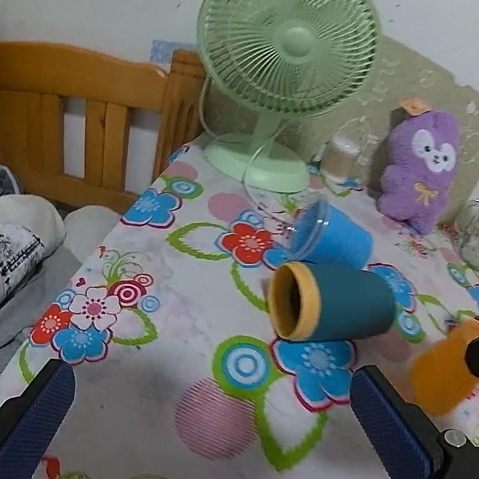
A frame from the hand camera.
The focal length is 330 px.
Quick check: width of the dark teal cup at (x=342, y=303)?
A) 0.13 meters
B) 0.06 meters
B

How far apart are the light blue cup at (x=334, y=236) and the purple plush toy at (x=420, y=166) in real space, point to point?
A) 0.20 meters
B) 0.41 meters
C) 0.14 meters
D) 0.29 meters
D

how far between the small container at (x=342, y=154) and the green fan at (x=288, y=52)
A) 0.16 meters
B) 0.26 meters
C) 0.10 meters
B

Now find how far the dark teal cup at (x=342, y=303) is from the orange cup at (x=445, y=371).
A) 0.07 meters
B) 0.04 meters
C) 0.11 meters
C

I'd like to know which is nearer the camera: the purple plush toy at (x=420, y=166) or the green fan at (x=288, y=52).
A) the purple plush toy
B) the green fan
B

